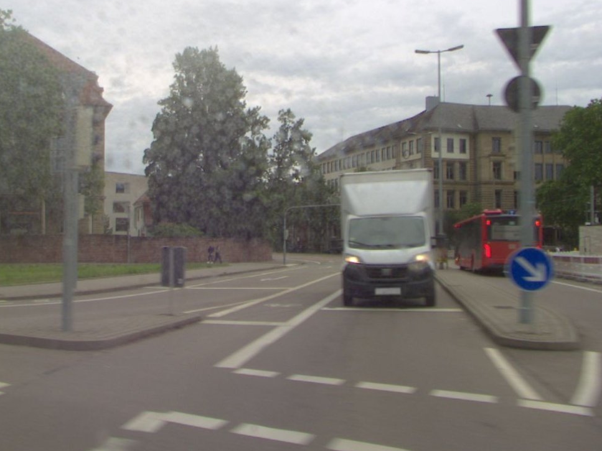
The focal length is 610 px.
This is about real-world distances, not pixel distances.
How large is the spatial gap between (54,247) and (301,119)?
96.6 ft

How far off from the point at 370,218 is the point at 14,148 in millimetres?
40451

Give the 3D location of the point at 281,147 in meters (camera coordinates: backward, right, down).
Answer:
(-65.69, -2.21, -8.04)

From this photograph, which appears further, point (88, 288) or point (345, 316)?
point (88, 288)

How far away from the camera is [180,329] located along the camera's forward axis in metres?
10.1

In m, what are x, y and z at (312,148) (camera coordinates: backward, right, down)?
(-65.09, 1.04, -7.77)

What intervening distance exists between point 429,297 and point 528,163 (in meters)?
4.76

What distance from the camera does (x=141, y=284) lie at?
76.0 ft

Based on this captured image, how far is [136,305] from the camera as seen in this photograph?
1497cm

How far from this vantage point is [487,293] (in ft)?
55.1

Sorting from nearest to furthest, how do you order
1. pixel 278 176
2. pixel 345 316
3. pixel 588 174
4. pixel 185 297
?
pixel 345 316
pixel 185 297
pixel 278 176
pixel 588 174

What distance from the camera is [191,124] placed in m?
63.9

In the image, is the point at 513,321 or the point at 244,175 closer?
the point at 513,321

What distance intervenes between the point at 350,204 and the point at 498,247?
54.8 feet

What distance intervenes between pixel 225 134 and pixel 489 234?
3838 centimetres

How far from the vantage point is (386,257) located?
14.0m

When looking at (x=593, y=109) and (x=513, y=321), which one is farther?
(x=593, y=109)

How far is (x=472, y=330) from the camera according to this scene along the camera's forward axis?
10.4 meters

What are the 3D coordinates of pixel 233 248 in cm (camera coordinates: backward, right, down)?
(-5857, -664, 216)

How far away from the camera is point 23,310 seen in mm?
13168

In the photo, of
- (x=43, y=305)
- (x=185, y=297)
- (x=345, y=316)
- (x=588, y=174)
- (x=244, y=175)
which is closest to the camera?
(x=345, y=316)

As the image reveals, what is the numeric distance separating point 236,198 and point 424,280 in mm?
46463

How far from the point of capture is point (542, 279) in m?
9.02
